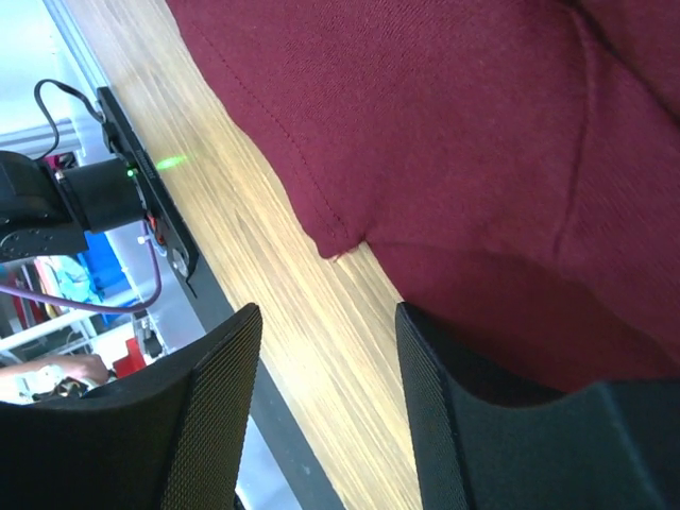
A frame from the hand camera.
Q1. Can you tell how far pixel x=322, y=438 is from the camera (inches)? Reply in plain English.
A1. Pixel x=322, y=438 sits 11.3 in from the camera.

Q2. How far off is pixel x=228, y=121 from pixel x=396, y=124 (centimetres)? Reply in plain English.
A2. The Euclidean distance from pixel x=396, y=124 to pixel x=228, y=121 measures 13.0 cm.

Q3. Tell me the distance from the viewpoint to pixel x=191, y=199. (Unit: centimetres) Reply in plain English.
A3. Looking through the camera, pixel x=191, y=199 is about 31.1 cm away.

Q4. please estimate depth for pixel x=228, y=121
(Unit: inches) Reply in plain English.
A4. Pixel x=228, y=121 appears at a camera distance of 8.3 in.

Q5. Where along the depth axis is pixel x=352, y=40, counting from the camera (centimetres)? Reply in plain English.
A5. Pixel x=352, y=40 is at a depth of 10.6 cm.

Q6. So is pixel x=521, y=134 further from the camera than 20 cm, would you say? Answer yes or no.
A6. no

